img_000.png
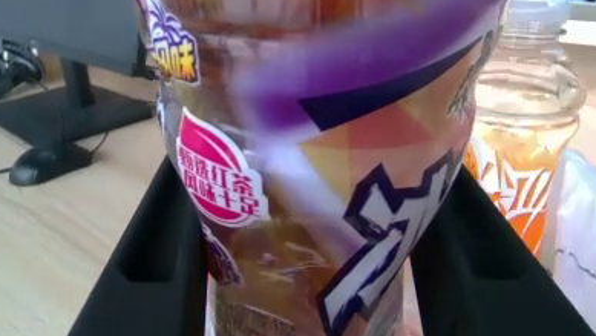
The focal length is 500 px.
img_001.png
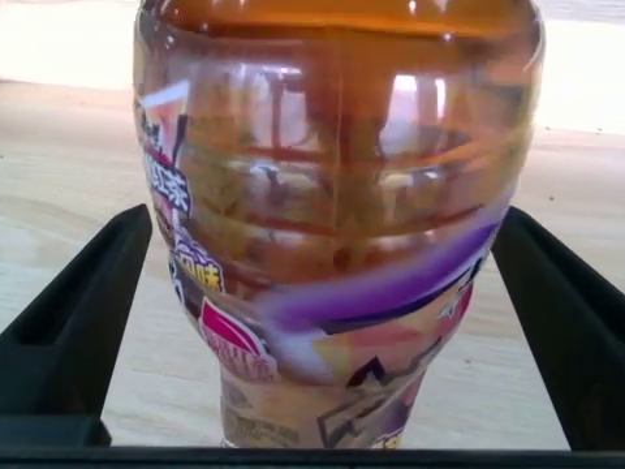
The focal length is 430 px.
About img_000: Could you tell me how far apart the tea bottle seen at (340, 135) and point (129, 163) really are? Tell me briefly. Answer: Straight line: 566 mm.
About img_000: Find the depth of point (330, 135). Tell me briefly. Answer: The depth is 65 mm.
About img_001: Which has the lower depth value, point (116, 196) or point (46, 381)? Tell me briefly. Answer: The closer one is point (46, 381).
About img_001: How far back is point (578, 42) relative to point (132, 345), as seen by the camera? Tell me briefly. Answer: 173 mm more distance.
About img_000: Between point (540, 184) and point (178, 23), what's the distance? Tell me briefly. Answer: About 262 mm, straight-line.
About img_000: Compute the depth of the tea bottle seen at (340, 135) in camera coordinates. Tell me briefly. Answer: Its depth is about 65 mm.
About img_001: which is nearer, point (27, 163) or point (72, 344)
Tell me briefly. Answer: The closer one is point (72, 344).
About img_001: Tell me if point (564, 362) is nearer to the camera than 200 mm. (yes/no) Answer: yes
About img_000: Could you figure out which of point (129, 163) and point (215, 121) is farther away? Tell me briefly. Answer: Farther: point (129, 163)
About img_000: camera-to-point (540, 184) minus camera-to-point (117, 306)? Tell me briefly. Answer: Depth difference is 205 mm.
